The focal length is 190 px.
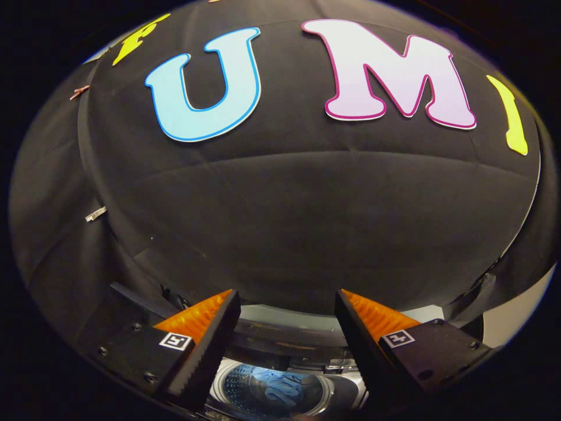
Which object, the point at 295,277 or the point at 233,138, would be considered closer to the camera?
the point at 233,138

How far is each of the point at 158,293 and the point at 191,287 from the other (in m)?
0.285

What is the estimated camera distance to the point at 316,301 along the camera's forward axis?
0.631 m

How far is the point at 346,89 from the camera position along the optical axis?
0.267 m

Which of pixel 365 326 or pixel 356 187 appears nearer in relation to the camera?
pixel 365 326

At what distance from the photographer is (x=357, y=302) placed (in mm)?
116

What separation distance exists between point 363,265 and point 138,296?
109.8 centimetres

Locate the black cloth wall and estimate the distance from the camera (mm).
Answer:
[296, 223], 448 mm

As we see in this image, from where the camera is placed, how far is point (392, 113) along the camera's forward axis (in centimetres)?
26.8

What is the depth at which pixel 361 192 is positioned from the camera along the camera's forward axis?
0.371 metres

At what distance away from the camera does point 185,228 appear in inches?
21.47

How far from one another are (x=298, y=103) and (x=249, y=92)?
0.103 meters

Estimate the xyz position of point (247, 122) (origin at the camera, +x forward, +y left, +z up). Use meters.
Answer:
(0.343, 0.068, 0.203)

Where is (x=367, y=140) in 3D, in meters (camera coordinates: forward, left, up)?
(0.313, -0.161, 0.153)

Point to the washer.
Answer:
[339,390]

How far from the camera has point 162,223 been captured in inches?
21.96

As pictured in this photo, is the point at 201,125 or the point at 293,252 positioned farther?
the point at 293,252

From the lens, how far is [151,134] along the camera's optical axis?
0.388 metres

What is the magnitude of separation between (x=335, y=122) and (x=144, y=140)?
48.9 cm
